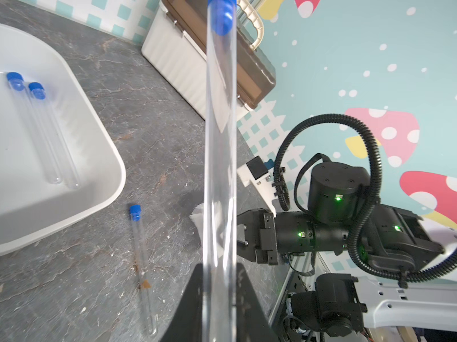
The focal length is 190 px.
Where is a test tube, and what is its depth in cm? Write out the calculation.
Pixel: (17, 87)
Endpoints: (10, 72), (58, 183)
Apparent size = √((58 - 10)² + (183 - 72)²) = 121 px
True size ≈ 16.0 cm
Depth = focal length × true size / apparent size = 190 × 16.0 / 121 = 25.1 cm
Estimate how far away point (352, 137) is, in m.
0.573
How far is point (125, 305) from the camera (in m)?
0.235
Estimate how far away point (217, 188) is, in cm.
8.3
